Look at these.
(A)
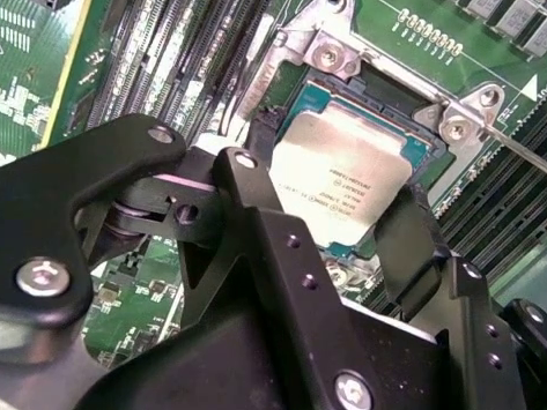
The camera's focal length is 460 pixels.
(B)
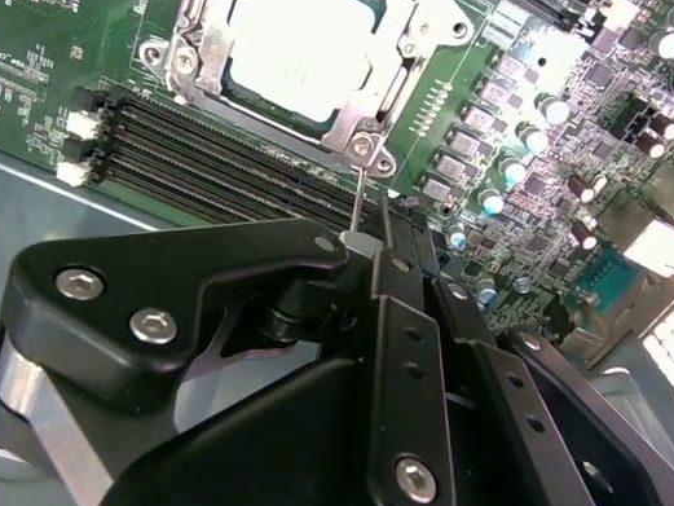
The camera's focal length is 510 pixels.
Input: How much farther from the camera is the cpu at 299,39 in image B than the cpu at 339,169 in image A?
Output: 3.0cm
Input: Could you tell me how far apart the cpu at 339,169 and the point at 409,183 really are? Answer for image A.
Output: 2.5cm
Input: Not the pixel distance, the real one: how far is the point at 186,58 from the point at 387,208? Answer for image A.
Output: 7.9cm
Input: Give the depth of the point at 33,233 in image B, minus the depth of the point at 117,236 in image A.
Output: 8.0cm
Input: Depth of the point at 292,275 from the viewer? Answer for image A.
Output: 7.7cm
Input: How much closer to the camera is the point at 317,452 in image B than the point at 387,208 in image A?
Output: 8.2cm
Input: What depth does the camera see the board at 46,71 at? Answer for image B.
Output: 19.2cm
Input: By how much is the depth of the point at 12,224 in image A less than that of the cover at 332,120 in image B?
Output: 12.0cm
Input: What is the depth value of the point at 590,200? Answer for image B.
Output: 20.5cm
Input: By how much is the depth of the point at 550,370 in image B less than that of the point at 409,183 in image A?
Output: 4.0cm
